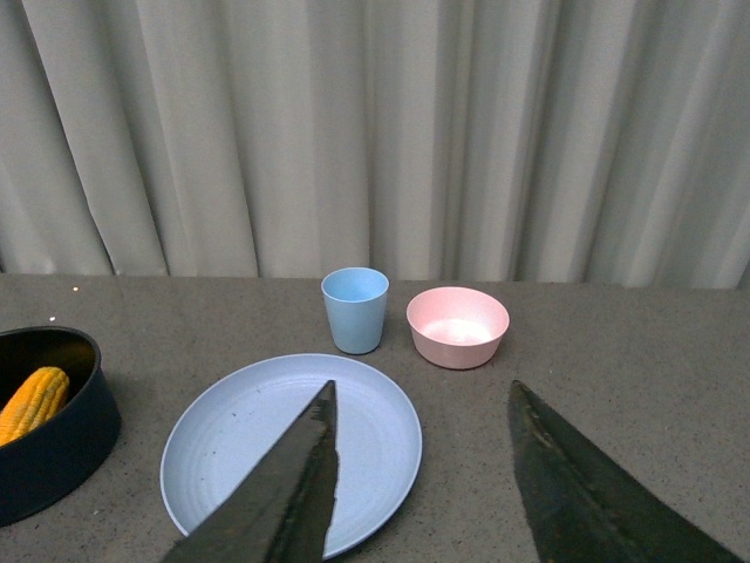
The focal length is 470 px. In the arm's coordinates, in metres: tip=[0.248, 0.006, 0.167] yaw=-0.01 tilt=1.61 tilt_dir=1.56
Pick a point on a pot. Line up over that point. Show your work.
Pot: pixel (48, 428)
Going straight down, the gripper lands: below the picture
Offset right in the picture ≈ -0.274 m
Offset up in the picture ≈ 0.192 m
Picture right, in the arm's axes = (cos(yaw), sin(yaw)) = (cos(-0.01), sin(-0.01)) = (1.000, -0.010)
Picture up, in the arm's axes = (-sin(yaw), cos(yaw)) = (0.010, 1.000)
Move = offset right × picture right + offset up × picture up = -0.274 × (1.000, -0.010) + 0.192 × (0.010, 1.000) = (-0.272, 0.195) m
Goal = tip + move = (0.248, 0.006) + (-0.272, 0.195) = (-0.024, 0.201) m
Length of the move = √((-0.272)² + 0.195²) = 0.335 m
Lined up to begin with (within 0.02 m)? 0.335 ≥ 0.02, so no
